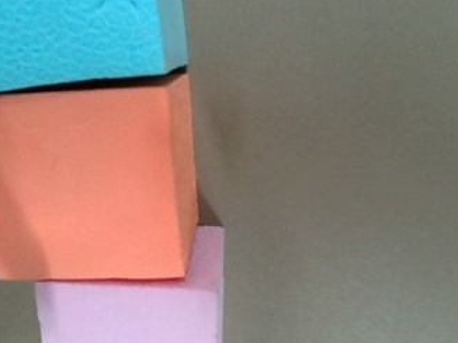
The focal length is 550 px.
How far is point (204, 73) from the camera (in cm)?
21.0
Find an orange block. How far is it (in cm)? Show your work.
Pixel: (86, 172)
Opposite edges: (73, 90), (93, 278)
Apparent span = sqrt((93 - 73)^2 + (278 - 90)^2) = 189 px
True span ≈ 5.8 cm
Depth = focal length * true span / apparent span = 550 * 5.8 / 189 = 16.9 cm
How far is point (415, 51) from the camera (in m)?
0.206
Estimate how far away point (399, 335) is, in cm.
24.3
